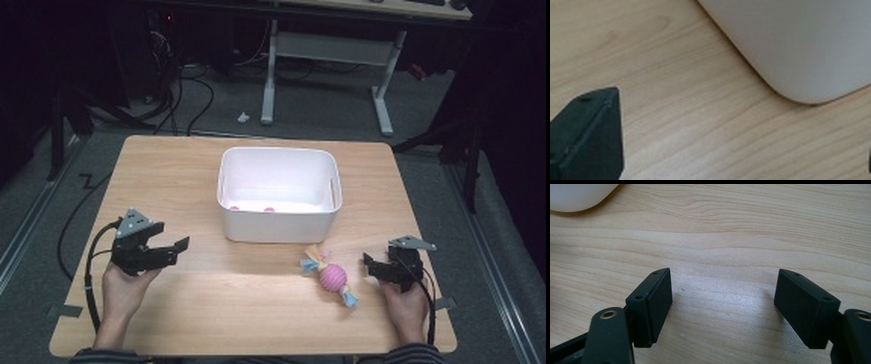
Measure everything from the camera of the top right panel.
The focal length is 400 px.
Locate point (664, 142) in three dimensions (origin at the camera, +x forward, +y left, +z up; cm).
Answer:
(22.8, 2.7, -3.0)

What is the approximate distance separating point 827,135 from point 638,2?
16.9 centimetres

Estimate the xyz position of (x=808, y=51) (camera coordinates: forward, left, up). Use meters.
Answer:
(0.212, -0.052, 0.020)

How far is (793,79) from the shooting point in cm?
23.3

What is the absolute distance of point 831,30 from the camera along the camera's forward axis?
0.196 metres

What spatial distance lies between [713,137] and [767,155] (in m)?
0.034

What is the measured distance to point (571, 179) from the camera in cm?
6.9

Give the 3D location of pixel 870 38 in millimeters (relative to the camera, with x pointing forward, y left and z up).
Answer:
(206, -83, 27)

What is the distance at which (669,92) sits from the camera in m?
0.250

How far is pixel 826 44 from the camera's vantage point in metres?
0.204

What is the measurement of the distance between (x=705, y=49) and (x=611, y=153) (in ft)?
0.632

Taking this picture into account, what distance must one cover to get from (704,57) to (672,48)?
0.074 feet

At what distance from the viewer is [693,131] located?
23.5cm

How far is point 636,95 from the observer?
246mm

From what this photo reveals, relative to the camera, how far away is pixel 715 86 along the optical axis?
25.7 cm

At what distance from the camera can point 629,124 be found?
0.762 ft
